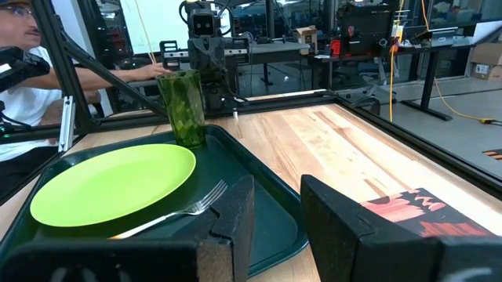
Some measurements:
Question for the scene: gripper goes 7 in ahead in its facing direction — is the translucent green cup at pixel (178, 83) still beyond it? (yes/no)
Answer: Yes
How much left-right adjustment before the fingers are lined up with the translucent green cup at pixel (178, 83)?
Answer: Left: 16.0 cm
